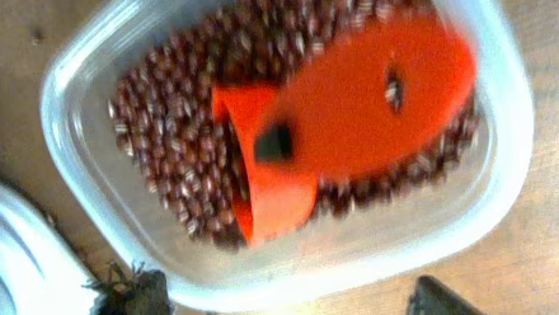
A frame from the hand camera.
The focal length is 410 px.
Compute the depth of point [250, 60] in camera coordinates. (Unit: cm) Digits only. 15.5
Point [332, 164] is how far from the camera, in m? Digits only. 0.125
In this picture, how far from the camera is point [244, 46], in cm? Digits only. 15.3
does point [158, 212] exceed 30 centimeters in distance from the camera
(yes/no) no
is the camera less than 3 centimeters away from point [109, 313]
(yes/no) no
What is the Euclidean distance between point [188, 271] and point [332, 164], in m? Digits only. 0.092
